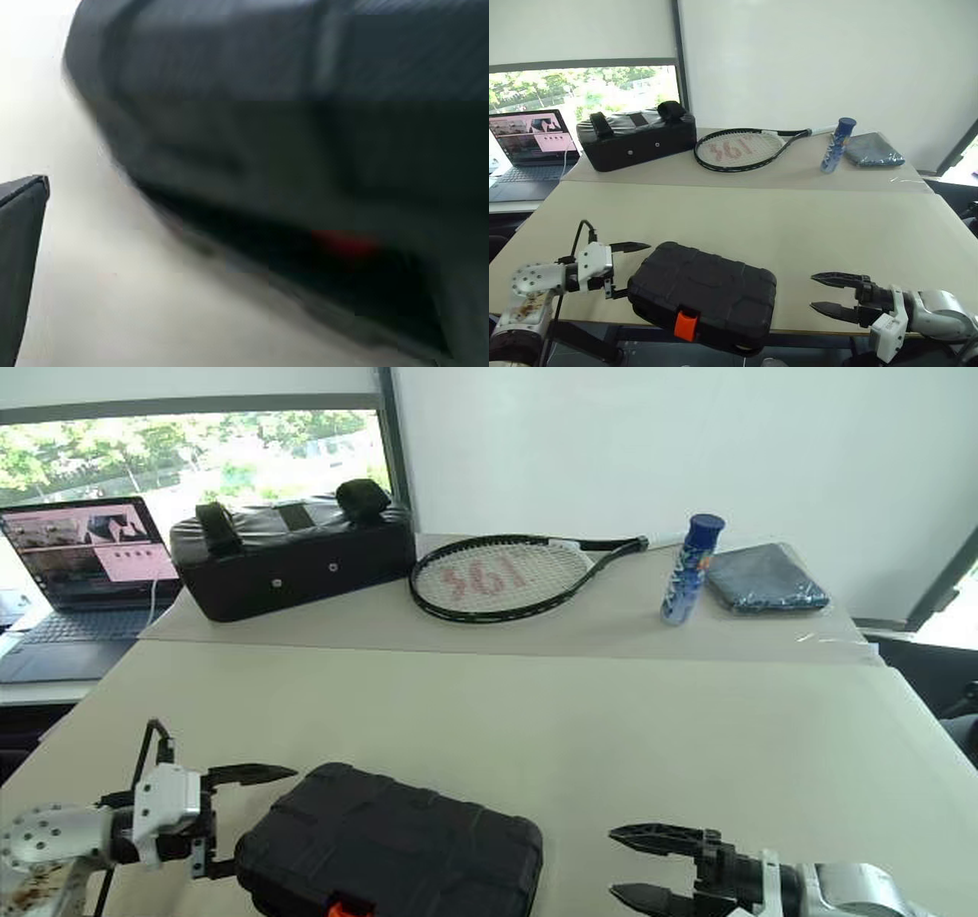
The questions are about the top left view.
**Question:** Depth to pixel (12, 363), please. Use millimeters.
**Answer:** 83 millimeters

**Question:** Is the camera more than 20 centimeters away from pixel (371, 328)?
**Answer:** No

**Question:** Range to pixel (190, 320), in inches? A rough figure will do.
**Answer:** 4 inches

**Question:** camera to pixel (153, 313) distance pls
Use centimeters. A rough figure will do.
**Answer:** 11 centimeters

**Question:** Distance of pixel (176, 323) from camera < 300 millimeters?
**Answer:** Yes

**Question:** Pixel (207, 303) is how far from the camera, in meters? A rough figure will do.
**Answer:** 0.11 meters

